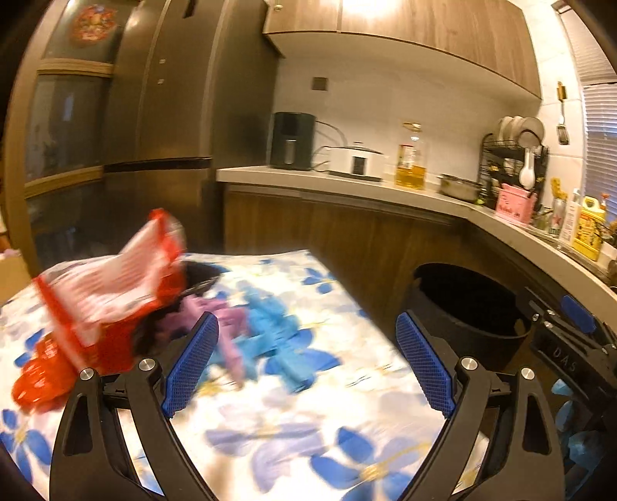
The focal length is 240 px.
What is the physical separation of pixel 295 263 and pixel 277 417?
39.0 centimetres

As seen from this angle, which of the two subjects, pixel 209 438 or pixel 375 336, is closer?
pixel 209 438

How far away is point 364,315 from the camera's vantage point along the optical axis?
37.3 cm

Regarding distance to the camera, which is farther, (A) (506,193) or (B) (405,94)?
(B) (405,94)

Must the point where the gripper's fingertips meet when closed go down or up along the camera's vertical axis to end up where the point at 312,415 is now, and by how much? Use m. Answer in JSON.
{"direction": "down", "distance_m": 0.119}

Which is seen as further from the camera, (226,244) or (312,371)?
(226,244)

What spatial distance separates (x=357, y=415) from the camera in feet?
0.616

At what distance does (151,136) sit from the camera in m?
0.733

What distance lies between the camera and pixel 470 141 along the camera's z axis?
1.093 meters

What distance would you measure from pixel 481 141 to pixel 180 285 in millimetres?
1660

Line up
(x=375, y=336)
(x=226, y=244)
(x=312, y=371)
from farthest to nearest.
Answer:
1. (x=226, y=244)
2. (x=375, y=336)
3. (x=312, y=371)

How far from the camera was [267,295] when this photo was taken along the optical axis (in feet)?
1.283

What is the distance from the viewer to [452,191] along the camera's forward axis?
40.83 inches

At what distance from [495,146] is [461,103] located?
34.2cm

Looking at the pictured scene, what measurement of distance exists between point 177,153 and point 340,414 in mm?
926

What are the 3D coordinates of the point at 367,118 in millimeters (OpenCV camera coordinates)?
(349, -772, 1186)

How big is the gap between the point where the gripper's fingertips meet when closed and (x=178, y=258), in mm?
116

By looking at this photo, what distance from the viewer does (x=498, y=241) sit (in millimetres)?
551

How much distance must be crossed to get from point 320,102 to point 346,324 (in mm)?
1306

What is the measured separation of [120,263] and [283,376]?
0.613ft

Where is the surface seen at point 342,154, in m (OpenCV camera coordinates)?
(0.159, -0.442, 1.006)

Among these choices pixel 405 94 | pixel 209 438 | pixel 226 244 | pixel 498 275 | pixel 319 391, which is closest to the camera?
pixel 209 438

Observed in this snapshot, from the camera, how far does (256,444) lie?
0.152 meters

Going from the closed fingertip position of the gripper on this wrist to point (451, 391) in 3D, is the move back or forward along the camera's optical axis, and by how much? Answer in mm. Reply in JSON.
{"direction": "back", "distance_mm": 74}

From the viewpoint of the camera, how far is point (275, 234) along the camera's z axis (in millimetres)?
936

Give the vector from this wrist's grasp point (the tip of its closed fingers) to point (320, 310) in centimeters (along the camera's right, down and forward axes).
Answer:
(2.2, 5.8, 23.9)

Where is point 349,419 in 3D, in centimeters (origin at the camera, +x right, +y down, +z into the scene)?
(4.1, 15.8, 18.3)
